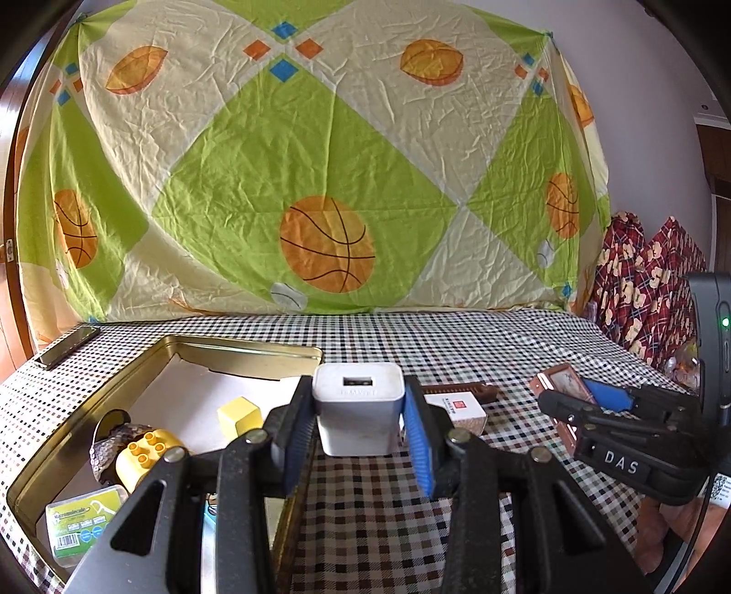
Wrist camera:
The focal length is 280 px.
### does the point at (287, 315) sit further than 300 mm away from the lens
Yes

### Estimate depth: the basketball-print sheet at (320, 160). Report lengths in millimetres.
384

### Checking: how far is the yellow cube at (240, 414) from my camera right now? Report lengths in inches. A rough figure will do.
8

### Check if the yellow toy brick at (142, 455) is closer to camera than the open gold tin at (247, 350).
Yes

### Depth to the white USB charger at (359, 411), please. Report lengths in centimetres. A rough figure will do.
11

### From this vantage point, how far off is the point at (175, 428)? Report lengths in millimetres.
199

